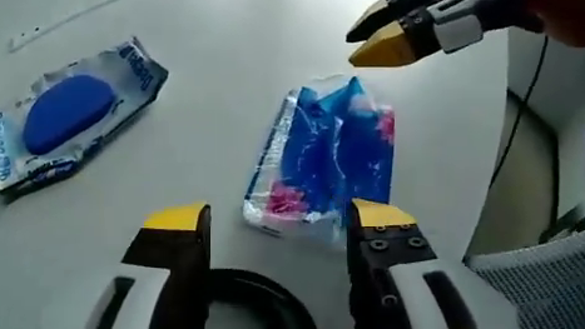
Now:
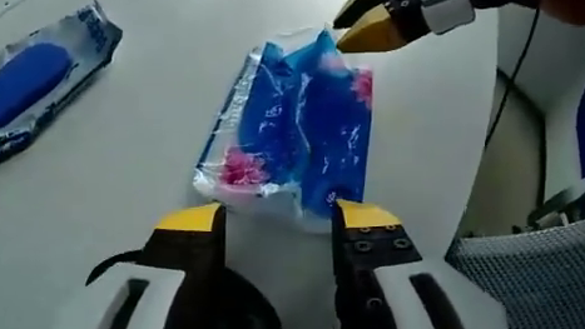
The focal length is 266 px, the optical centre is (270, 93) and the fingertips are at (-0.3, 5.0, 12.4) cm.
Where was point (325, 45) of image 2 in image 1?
[354, 89]
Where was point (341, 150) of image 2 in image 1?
[368, 180]
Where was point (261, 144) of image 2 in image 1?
[300, 178]
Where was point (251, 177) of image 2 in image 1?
[293, 206]
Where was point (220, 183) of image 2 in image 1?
[267, 212]
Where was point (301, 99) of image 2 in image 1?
[335, 140]
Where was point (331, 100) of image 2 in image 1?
[360, 139]
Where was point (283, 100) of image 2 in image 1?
[319, 140]
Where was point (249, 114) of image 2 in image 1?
[289, 151]
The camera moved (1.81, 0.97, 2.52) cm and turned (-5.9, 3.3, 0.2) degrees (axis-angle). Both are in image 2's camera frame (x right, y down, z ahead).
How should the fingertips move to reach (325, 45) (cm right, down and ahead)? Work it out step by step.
Match in image 1: (354, 89)
Lens distortion: too large to triangulate
Estimated depth ≈ 19.3 cm
Right of the camera ≈ 4.1 cm
Down from the camera ≈ -3.6 cm
Offset = (right, down, depth) - fingertips = (4.1, -3.6, 19.3) - (-0.3, 5.0, 12.4) = (4.4, -8.6, 6.9) cm
Between the fingers? no
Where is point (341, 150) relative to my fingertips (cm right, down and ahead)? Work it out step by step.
Match in image 1: (368, 180)
Lens distortion: too large to triangulate
Estimated depth ≈ 17.3 cm
Right of the camera ≈ 4.8 cm
Down from the camera ≈ 3.9 cm
Offset = (right, down, depth) - fingertips = (4.8, 3.9, 17.3) - (-0.3, 5.0, 12.4) = (5.1, -1.1, 4.9) cm
Between the fingers? no
